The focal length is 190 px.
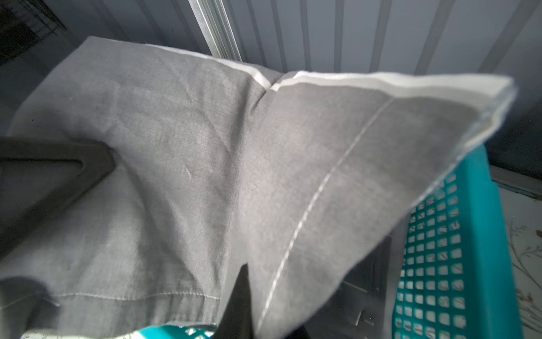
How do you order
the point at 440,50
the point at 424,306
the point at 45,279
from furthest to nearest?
1. the point at 440,50
2. the point at 424,306
3. the point at 45,279

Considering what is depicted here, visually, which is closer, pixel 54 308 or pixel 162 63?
pixel 54 308

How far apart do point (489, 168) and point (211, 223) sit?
0.724ft

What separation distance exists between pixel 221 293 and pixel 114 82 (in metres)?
0.15

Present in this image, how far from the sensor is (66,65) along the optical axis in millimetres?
147

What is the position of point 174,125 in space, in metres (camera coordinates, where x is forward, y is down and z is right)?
(0.133, -0.028, -0.063)

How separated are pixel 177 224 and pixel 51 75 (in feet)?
0.47

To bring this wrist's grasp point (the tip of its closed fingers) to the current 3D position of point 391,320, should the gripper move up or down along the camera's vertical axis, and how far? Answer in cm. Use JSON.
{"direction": "down", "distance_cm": 9.3}

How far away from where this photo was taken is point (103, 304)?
0.10 metres

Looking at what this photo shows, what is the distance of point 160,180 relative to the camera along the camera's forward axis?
0.419 feet

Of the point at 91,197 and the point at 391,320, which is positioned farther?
the point at 391,320

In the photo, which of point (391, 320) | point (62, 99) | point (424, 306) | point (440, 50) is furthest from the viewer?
point (440, 50)

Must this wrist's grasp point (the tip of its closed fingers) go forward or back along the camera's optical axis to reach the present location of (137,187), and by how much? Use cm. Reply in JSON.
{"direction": "forward", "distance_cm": 2.8}

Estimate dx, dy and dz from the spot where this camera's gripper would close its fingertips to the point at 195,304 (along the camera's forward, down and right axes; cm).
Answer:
(1.9, 2.7, -4.2)

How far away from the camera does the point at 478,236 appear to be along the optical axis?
0.439 feet

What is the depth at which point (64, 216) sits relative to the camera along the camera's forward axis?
100mm

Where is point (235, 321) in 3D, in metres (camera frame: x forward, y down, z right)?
(0.060, 0.046, -0.009)

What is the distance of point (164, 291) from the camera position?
0.11 m

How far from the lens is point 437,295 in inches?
5.93

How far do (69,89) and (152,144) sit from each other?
74 mm

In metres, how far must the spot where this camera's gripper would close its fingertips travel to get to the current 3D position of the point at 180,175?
0.08

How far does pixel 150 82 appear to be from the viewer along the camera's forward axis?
139mm

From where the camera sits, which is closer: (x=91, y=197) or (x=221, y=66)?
(x=91, y=197)

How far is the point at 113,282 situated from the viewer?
0.336 ft

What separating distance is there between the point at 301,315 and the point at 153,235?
3.90 inches

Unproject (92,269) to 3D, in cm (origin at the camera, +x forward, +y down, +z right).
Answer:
(10.2, 5.1, -9.3)

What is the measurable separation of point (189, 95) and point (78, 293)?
126 millimetres
